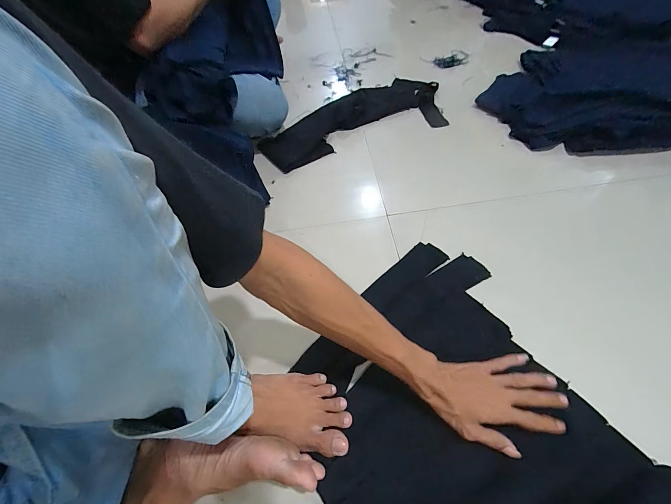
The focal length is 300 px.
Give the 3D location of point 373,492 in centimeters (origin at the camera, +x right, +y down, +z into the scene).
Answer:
(4.5, 28.6, 36.2)

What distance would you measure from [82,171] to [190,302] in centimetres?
8.6

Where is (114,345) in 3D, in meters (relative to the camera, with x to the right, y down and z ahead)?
(-0.088, 0.037, 0.120)

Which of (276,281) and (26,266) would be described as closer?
(26,266)

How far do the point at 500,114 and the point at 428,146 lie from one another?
0.20 metres

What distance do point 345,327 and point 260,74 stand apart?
0.62m

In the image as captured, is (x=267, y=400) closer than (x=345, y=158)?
Yes

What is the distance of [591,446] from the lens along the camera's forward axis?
14.58 inches

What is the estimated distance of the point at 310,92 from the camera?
923mm

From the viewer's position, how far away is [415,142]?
2.616 feet

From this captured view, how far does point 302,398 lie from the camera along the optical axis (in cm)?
40.5

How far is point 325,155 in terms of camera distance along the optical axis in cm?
74.2

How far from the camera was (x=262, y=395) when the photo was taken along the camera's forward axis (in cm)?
39.0

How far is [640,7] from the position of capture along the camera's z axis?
108.8cm

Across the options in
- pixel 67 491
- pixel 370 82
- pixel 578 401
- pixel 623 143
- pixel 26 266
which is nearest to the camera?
pixel 26 266

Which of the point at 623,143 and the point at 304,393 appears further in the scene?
the point at 623,143

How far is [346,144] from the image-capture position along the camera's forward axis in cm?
76.9

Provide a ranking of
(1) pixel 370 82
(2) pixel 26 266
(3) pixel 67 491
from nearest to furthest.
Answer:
(2) pixel 26 266 → (3) pixel 67 491 → (1) pixel 370 82

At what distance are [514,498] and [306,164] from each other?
0.68 metres

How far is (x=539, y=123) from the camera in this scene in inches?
28.98

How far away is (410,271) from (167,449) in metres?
0.42

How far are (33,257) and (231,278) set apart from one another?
0.17 m

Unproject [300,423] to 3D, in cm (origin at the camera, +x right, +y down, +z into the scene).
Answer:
(-4.5, 21.9, 38.8)
